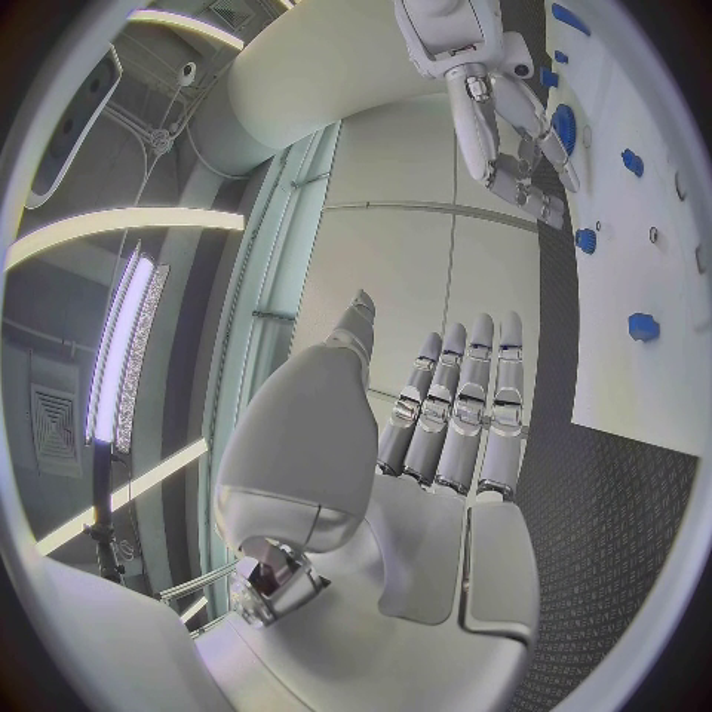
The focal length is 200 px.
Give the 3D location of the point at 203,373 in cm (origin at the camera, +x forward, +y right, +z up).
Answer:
(166.9, -155.6, -11.2)

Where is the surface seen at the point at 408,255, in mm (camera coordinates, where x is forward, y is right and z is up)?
(1011, 266, 445)

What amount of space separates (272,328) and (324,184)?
52.41 inches

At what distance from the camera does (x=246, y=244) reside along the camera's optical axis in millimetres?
1735

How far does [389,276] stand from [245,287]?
1.547 meters

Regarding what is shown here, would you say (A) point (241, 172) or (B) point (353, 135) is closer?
(B) point (353, 135)

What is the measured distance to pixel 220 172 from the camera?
1540 millimetres

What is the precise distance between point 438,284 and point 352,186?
0.805m

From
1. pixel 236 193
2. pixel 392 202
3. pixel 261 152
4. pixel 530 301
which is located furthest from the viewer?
pixel 236 193

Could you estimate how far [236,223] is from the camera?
1203 mm

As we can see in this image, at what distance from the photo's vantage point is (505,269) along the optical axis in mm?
804

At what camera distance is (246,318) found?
1.900 m

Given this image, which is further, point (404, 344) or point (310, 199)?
point (310, 199)

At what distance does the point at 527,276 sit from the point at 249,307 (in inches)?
90.40

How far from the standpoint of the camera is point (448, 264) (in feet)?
3.027

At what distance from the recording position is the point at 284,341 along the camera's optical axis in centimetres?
187.7

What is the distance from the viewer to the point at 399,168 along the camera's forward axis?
1.039 meters

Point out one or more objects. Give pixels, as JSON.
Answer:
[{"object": "gear", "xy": [562, 126]}]
